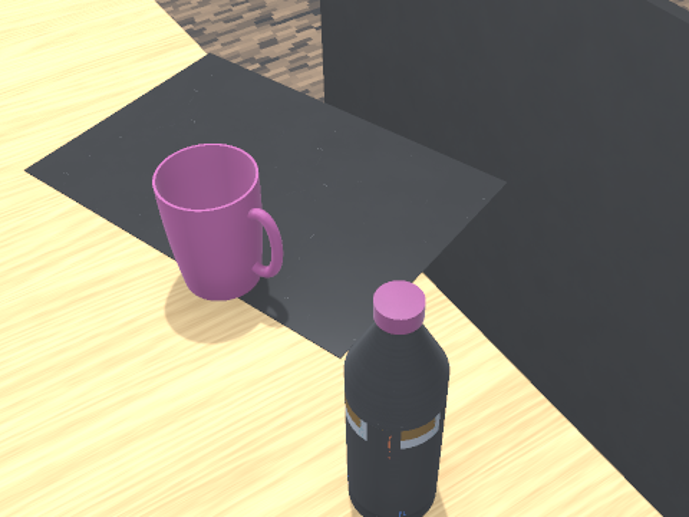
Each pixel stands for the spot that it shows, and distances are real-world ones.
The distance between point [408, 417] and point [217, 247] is 10.4 inches.
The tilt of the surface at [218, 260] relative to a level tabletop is 86 degrees.
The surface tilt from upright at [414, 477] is 0 degrees.
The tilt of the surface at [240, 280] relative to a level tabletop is 83 degrees.
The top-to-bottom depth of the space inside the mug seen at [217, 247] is 4.4 inches.
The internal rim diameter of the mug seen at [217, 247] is 3.3 inches.
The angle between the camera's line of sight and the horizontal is 46 degrees.
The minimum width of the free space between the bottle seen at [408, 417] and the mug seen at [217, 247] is 6.7 inches.
